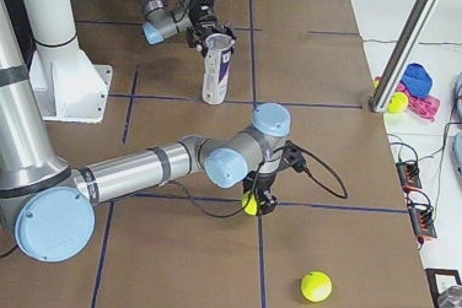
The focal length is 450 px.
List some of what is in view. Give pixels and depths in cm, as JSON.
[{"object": "small metal cup", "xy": [456, 300], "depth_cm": 108.3}, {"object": "blue cloth", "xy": [418, 81], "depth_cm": 164.8}]
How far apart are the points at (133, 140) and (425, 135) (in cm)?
97.8
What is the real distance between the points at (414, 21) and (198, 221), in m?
0.778
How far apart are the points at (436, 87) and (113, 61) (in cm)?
117.5
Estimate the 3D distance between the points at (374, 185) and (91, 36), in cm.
110.7
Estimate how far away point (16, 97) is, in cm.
61.9
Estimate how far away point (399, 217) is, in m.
1.205
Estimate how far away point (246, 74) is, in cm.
155.3
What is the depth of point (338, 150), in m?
1.345
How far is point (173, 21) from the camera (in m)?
1.480
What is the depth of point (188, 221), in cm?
119.7
